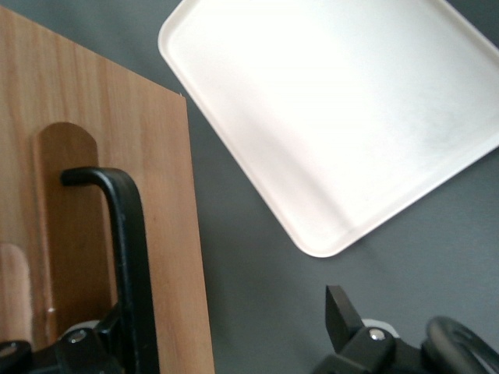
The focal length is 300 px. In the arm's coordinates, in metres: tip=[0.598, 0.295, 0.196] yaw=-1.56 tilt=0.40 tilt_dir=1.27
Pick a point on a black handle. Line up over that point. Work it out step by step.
Black handle: pixel (129, 257)
Where the gripper would land: (314, 230)
Offset right in the picture ~ -0.024 m
Offset up in the picture ~ 0.026 m (as if seen from straight overhead; perspective puts the point's pixel below the landing spot)
Picture right, in the arm's axes = (cos(yaw), sin(yaw)) = (cos(-1.56), sin(-1.56)) = (0.011, -1.000)
Picture up, in the arm's axes = (-sin(yaw), cos(yaw)) = (1.000, 0.011)
Move = offset right * picture right + offset up * picture up = -0.024 * (0.011, -1.000) + 0.026 * (1.000, 0.011) = (0.026, 0.024) m
Goal = tip + move = (0.598, 0.295) + (0.026, 0.024) = (0.624, 0.319) m
Length of the move = sqrt(0.026**2 + 0.024**2) = 0.035 m
Lined up already (within 0.02 m)? 0.035 >= 0.02, so no
